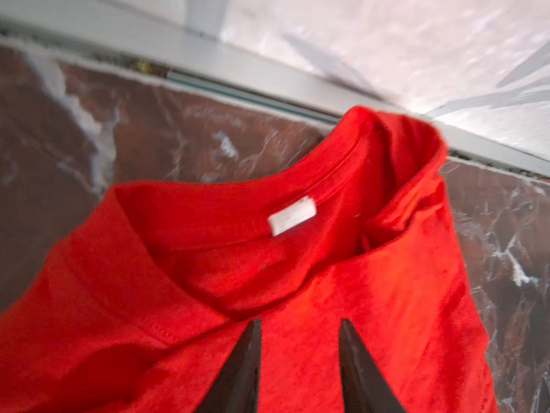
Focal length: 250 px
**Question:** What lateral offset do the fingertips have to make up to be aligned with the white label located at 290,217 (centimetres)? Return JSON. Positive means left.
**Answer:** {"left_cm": 0.4}

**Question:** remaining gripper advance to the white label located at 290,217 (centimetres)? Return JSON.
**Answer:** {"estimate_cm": 5.1}

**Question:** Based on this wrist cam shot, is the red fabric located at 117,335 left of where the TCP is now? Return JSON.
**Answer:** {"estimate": true}

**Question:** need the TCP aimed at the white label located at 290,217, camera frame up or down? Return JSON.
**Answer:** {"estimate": "up"}

